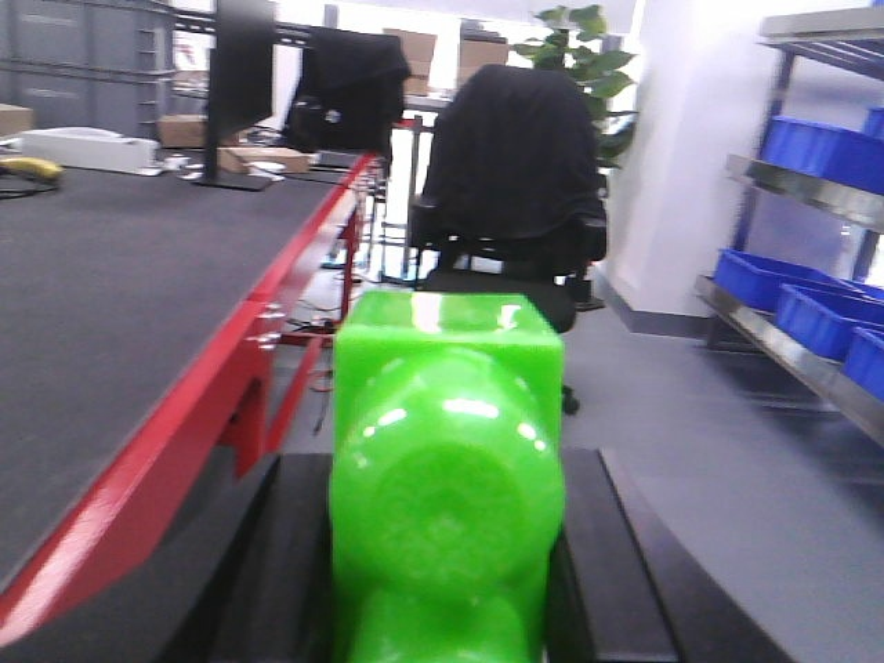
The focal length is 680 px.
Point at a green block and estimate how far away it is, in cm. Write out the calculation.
Location: (446, 493)
Edges: (332, 477), (561, 477)
Apparent size = 561 − 332 = 229 px
Real size ≈ 2.9 cm
Depth = focal length × real size / apparent size = 680 × 2.9 / 229 = 8.6 cm
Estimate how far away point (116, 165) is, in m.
1.782
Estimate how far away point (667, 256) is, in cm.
313.6
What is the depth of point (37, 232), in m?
1.212
